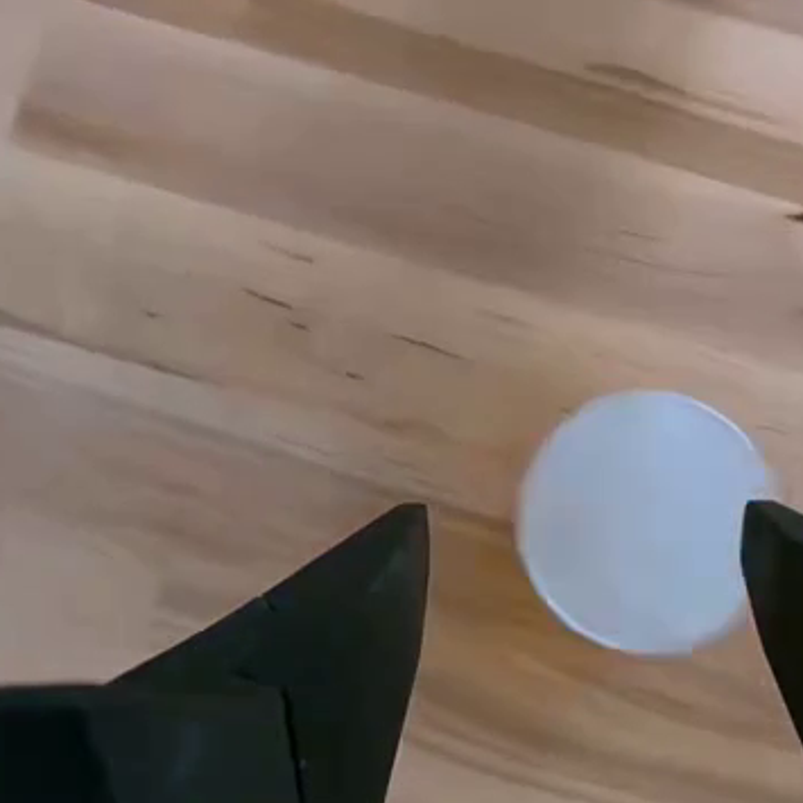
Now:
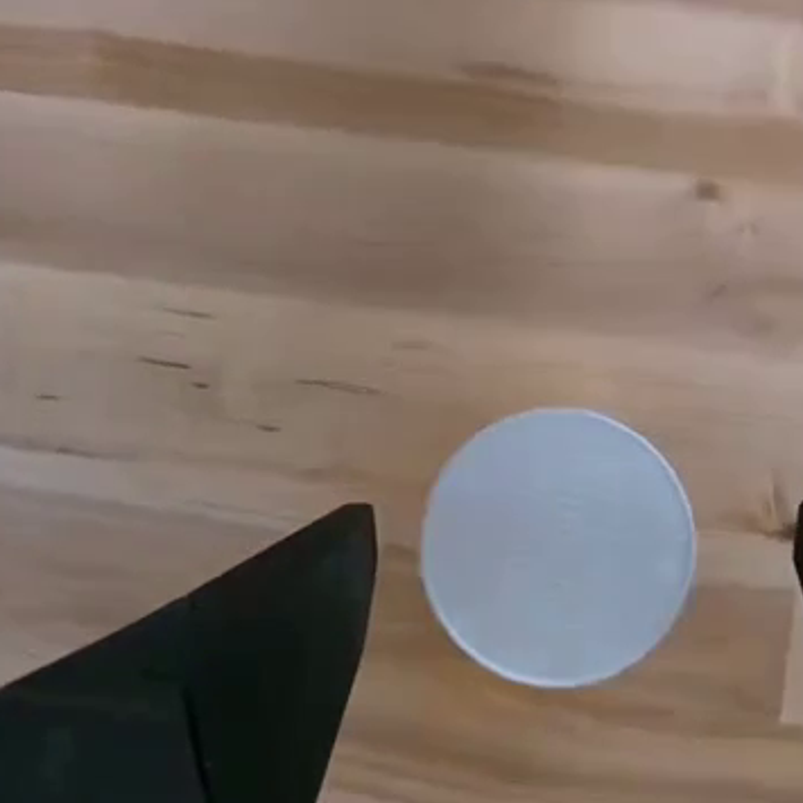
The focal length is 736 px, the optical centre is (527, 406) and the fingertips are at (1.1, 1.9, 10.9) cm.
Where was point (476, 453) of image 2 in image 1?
[578, 429]
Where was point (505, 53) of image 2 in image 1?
[633, 58]
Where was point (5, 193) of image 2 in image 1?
[141, 116]
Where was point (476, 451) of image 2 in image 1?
[579, 427]
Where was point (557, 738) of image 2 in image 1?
[590, 715]
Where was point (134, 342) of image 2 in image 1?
[241, 275]
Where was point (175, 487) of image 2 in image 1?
[258, 418]
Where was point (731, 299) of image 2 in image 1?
out of view
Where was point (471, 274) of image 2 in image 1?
[569, 261]
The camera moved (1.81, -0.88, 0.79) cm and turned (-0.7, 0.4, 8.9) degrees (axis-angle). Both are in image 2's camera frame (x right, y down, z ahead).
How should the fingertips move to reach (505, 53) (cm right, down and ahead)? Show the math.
Same point in image 1: (633, 58)
Lens distortion: small
With the camera's turn undone = (633, 58) rotated by (0.7, -0.4, -8.9) degrees = (572, 35)
Shift in x = 572 - 505 = 67 px
Pixels from centre = 572 - 527 = 45 px
Depth = (focal length * move right - pixels from centre * move ahead) / shift = (736 * 1.81 - 45 * 0.79) / 67 = (1332.16 - 35.55) / 67 = 1296.61 / 67 = 19.4 cm
Right of the camera = (x - centre x) * depth / focal length = (505 - 527) * 19.4 / 736 = -0.6 cm
Down from the camera = (y - centre y) * depth / focal length = (53 - 406) * 19.4 / 736 = -9.3 cm
Offset = (right, down, depth) - fingertips = (-0.6, -9.3, 19.4) - (1.1, 1.9, 10.9) = (-1.7, -11.2, 8.5) cm
Is that point where the fingertips would close? no
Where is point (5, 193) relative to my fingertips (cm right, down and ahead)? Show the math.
Same point in image 1: (141, 116)
Lens distortion: small
With the camera's turn undone = (141, 116) rotated by (0.7, -0.4, -8.9) degrees = (91, 169)
Shift in x = 91 - 5 = 86 px
Pixels from centre = 91 - 527 = -436 px
Depth = (focal length * move right - pixels from centre * move ahead) / shift = (736 * 1.81 - (-436) * 0.79) / 86 = (1332.16 - (-344.44)) / 86 = 1676.6 / 86 = 19.5 cm
Right of the camera: about -14.1 cm
Down from the camera: about -5.7 cm
Offset = (right, down, depth) - fingertips = (-14.1, -5.7, 19.5) - (1.1, 1.9, 10.9) = (-15.2, -7.6, 8.6) cm
Is that point where the fingertips would close? no
